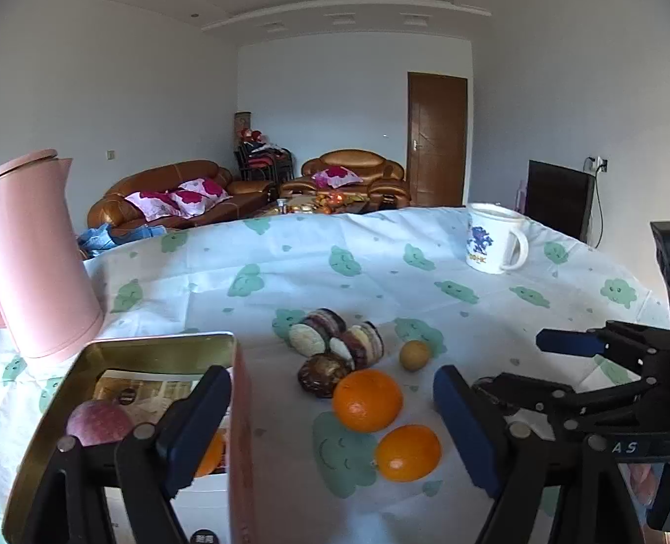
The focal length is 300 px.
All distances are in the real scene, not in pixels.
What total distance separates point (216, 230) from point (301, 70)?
4.446 metres

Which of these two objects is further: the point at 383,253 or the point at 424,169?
the point at 424,169

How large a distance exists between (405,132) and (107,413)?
446.3cm

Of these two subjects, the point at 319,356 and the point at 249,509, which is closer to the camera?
the point at 249,509

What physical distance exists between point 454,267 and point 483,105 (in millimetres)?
3879

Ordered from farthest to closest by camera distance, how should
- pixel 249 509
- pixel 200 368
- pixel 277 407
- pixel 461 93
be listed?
pixel 461 93
pixel 200 368
pixel 277 407
pixel 249 509

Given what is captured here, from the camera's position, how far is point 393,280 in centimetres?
40.5

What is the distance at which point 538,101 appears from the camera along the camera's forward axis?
1751 mm

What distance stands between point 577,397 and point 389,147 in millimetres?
4382

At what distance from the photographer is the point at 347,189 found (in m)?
3.283

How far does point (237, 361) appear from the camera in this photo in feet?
0.633

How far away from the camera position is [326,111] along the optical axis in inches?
155.43

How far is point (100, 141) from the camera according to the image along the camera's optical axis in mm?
1909

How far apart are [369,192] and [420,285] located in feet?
9.996

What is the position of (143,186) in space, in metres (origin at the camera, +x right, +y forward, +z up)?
(-1.743, 2.282, 0.810)

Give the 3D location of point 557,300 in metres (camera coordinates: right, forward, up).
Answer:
(0.325, 0.351, -0.036)

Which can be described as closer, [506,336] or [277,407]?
[277,407]

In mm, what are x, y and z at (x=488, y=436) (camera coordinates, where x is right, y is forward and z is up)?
(42, 65, -44)

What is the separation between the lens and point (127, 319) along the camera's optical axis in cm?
30.1

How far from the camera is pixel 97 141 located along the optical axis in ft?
6.148

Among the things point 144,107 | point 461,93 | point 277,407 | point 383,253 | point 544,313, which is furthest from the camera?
point 461,93

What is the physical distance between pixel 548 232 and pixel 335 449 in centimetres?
55.9

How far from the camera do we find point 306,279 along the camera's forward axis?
0.403m
